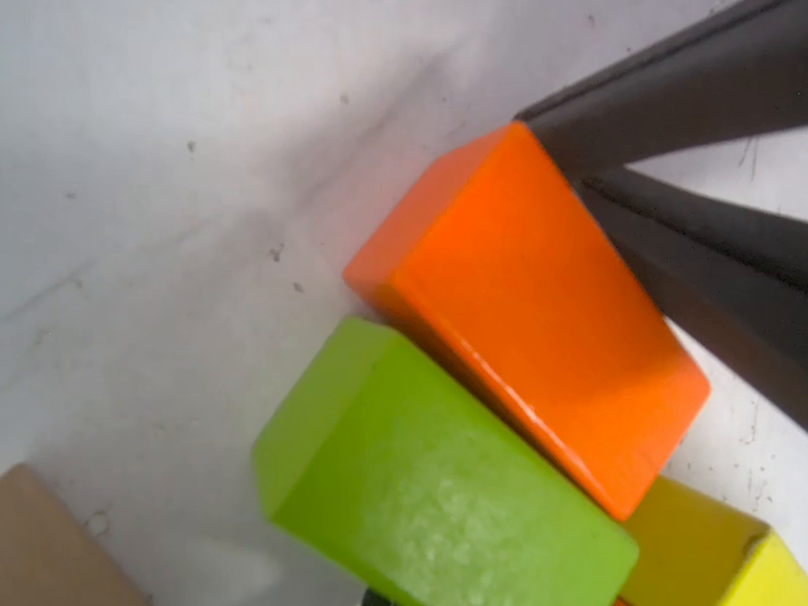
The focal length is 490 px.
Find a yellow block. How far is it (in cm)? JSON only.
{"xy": [721, 585], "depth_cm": 9.8}
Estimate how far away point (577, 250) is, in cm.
7.7
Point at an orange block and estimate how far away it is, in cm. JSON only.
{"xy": [492, 270], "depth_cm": 7.2}
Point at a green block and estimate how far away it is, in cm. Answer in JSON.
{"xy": [401, 479], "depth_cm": 6.9}
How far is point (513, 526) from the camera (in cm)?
7.4
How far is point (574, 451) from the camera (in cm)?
7.8
